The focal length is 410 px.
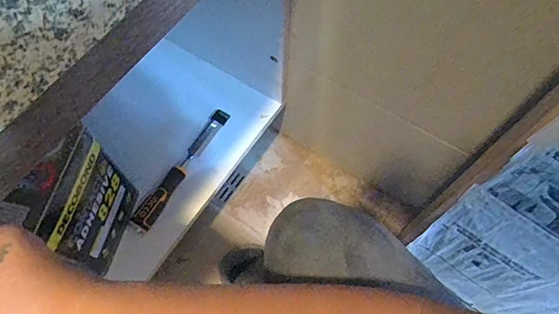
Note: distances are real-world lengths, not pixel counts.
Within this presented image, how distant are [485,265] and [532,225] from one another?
0.169m

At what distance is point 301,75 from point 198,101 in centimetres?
21.6

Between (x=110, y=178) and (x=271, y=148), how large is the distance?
43.1 centimetres

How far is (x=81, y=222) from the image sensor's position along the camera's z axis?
0.573m

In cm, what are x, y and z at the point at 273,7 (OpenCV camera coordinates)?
(-1.0, -23.2, 64.0)

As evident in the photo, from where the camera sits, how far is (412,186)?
0.839 m

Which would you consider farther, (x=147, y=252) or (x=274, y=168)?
(x=274, y=168)

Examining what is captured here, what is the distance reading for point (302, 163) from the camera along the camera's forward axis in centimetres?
92.2

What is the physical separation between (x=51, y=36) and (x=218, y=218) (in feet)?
2.285

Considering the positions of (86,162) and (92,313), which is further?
(86,162)

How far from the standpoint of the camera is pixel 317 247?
371 mm

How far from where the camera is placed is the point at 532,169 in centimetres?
39.6

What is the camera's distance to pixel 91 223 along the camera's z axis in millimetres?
603

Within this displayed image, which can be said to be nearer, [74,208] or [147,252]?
[74,208]

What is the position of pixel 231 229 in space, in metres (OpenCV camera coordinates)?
(-0.105, 0.159, 0.902)

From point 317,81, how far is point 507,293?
464mm

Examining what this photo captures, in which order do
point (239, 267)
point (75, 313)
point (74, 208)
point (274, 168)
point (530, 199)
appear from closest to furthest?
point (75, 313)
point (530, 199)
point (74, 208)
point (239, 267)
point (274, 168)

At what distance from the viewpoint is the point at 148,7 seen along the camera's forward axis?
0.349 meters

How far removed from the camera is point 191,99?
82.5 centimetres

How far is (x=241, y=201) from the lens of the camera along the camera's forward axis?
92.7 cm

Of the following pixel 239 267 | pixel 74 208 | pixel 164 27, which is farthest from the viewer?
pixel 239 267

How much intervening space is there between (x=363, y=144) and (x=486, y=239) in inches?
13.01

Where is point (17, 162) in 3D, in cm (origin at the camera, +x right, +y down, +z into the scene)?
(-20.2, 0.4, 31.7)
